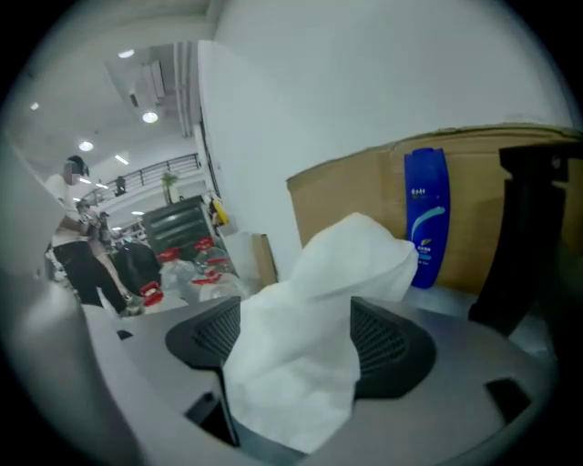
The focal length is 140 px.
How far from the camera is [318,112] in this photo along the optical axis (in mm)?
249

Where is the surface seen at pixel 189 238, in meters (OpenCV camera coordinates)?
(-0.777, 0.078, 0.900)

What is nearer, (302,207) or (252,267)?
(302,207)

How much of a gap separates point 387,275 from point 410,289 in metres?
0.068

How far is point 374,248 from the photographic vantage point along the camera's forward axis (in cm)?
15.0

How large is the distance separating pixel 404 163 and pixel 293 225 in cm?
37.5

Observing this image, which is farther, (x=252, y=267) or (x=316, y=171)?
(x=252, y=267)

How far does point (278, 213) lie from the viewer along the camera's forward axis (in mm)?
548

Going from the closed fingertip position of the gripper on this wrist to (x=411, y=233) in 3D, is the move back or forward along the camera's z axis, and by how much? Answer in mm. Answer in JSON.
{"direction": "forward", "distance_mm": 38}

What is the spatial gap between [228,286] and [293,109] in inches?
28.32

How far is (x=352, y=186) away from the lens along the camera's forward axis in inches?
9.24

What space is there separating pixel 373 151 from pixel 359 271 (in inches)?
7.47

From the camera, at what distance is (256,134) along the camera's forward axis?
1.625 feet

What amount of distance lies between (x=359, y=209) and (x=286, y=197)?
0.906 feet

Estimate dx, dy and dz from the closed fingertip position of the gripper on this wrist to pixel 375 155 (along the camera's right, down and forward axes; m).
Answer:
(0.143, -0.171, 0.076)

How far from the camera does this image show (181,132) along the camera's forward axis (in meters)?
4.278

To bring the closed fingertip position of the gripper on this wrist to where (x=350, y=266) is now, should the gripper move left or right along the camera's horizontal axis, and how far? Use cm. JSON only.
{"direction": "right", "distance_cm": 7.1}

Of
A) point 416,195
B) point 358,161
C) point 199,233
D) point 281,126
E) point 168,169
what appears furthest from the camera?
point 168,169

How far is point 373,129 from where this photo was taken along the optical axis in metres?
0.180

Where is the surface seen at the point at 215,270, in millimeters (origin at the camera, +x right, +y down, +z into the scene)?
(-365, 204, 596)

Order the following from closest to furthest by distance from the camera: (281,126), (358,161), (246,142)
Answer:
(358,161)
(281,126)
(246,142)

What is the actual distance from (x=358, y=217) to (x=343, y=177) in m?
0.104

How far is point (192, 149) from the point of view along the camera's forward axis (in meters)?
4.752

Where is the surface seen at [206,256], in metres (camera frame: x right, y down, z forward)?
(-0.565, 0.184, 0.818)

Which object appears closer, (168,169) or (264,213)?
(264,213)

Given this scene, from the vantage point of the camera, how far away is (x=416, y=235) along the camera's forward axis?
0.136 metres

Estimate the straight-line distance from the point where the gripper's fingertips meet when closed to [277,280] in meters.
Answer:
0.775
